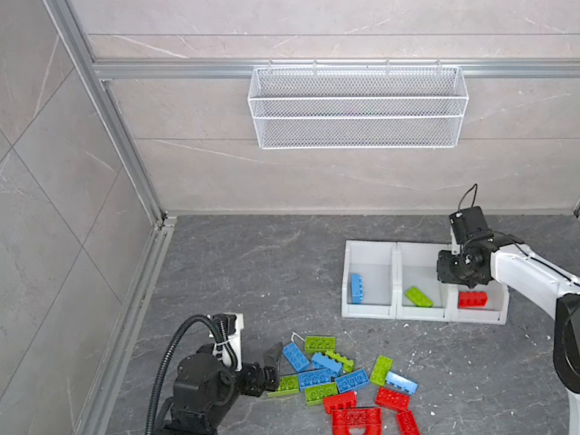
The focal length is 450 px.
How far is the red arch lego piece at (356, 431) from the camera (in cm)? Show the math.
Actual span ≈ 9.1 cm
Endpoints: (333, 431), (380, 431)
Apparent span = 380 - 333 = 47 px
Distance from the camera = focal length × actual span / apparent span = 450 × 9.1 / 47 = 87.1 cm
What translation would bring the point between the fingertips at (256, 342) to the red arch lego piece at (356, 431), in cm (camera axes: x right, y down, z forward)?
18.6, 17.9, 3.9
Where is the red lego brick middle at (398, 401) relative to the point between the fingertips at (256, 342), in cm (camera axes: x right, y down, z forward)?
26.9, 12.6, 5.2
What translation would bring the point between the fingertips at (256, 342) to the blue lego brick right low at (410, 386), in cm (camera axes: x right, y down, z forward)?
29.3, 10.0, 6.1
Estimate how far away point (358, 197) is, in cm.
123.7
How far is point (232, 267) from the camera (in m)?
1.12
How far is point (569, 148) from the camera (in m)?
1.12
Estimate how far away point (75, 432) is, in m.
0.91
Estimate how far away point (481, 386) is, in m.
0.92
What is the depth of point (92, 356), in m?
0.97
